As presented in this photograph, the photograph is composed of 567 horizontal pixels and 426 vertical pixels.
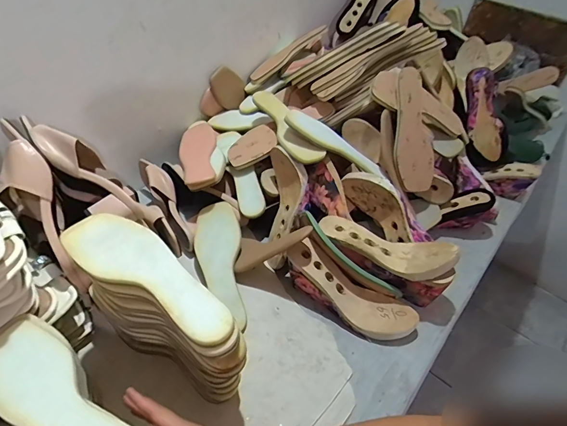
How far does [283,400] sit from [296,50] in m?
0.748

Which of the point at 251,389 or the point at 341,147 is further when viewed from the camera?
the point at 341,147

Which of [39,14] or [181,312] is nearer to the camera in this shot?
[181,312]

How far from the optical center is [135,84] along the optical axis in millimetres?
729

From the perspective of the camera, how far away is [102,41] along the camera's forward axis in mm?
647

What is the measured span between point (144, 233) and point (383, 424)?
1.128 feet

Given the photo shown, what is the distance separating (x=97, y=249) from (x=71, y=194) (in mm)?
231

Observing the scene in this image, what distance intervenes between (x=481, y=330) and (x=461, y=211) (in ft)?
2.771

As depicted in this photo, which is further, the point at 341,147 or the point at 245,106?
the point at 245,106

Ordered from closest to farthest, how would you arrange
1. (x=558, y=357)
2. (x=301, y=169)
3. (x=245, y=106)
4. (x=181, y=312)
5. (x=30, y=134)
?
(x=181, y=312) → (x=30, y=134) → (x=301, y=169) → (x=245, y=106) → (x=558, y=357)

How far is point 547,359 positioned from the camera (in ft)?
4.421

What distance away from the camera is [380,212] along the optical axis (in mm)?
739

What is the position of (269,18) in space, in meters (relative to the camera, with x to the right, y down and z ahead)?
(-0.034, -0.471, 0.904)

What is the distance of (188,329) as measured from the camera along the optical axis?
0.382 m

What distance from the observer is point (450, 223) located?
0.797 meters

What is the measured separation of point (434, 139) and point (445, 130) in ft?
0.103

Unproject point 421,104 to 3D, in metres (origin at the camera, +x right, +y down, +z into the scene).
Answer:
(0.280, -0.219, 0.756)

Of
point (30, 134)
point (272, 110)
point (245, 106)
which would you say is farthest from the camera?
point (245, 106)

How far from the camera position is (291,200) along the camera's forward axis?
0.718 m

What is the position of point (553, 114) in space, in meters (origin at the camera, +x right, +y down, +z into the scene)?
(0.844, -0.306, 1.167)

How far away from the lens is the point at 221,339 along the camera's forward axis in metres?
0.379

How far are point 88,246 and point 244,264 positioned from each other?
0.290m

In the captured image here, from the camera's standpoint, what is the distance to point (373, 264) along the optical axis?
2.114ft
